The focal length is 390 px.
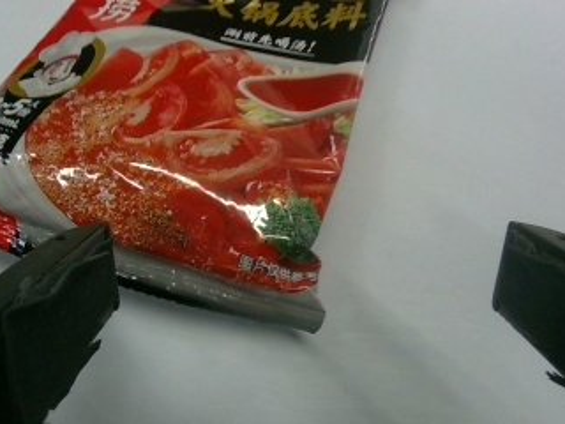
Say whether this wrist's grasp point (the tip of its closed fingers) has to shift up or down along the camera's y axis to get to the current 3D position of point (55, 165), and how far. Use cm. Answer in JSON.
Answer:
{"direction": "up", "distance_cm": 2.1}

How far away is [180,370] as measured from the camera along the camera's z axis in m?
0.130

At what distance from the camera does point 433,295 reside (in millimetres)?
145

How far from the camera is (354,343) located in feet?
0.445

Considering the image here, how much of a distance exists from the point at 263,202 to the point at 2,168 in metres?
0.084

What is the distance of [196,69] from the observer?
141 mm

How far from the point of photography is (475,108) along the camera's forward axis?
7.40 inches

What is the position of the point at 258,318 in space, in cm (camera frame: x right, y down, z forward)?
(-0.7, 3.3, 11.9)

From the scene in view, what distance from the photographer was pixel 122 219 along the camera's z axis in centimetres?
11.3

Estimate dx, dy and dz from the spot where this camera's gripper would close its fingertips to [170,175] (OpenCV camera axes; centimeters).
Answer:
(-3.9, -1.7, 0.2)

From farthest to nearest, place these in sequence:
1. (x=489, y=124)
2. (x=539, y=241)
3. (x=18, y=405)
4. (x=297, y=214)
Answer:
(x=489, y=124) > (x=297, y=214) > (x=539, y=241) > (x=18, y=405)

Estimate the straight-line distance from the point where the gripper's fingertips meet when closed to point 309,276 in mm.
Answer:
13

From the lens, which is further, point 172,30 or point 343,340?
point 172,30

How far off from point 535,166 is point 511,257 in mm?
114

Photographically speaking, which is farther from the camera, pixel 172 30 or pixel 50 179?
pixel 172 30

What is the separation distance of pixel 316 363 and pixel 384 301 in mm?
34

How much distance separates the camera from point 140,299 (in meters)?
0.140

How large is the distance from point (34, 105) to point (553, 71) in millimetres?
240

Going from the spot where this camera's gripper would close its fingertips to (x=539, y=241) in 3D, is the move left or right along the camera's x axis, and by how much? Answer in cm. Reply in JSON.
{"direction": "right", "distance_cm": 4.6}

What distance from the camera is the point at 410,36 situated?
210 mm

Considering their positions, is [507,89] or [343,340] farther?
[507,89]

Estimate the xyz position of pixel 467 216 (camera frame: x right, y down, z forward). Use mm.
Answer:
(76, 2, 161)

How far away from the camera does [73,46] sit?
15.3 cm

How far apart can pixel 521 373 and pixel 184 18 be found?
18.8 cm

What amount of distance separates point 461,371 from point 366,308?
0.038m

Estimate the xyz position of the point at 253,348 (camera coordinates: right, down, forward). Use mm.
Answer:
(-10, 48, 134)

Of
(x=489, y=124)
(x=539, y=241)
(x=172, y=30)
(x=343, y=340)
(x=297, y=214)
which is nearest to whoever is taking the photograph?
(x=539, y=241)
